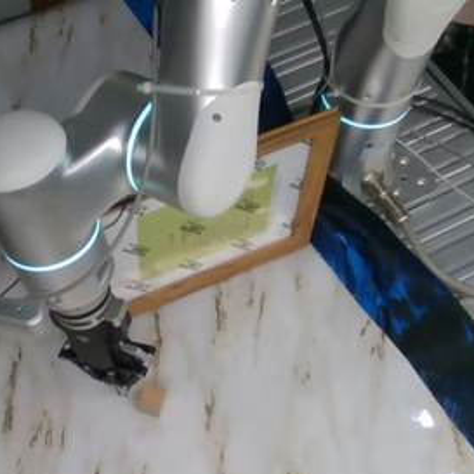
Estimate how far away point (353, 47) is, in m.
0.988
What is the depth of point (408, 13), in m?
0.889
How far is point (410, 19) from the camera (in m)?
0.900
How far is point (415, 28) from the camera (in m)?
0.918
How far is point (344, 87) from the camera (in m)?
1.037
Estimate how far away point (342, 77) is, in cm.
102.9
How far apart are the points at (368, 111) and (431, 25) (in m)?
0.148
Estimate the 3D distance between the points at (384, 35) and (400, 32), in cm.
2.2
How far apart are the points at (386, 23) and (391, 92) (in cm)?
11.8
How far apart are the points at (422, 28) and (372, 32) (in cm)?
5.8
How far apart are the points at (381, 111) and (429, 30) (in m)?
0.136
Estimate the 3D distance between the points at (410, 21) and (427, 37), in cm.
5.4
